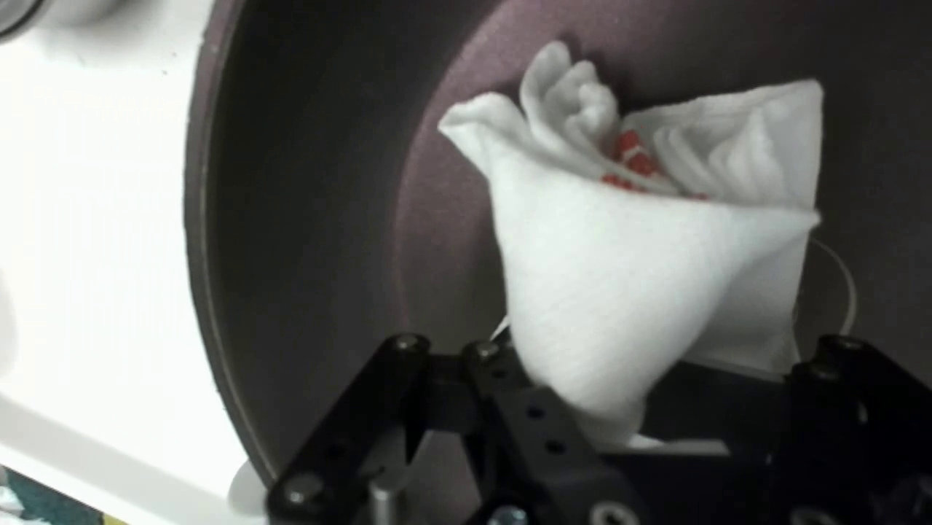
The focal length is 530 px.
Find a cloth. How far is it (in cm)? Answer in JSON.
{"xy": [605, 278], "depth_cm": 11.3}
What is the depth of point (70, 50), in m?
0.200
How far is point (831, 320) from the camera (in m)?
0.164
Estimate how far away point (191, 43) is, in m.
0.186
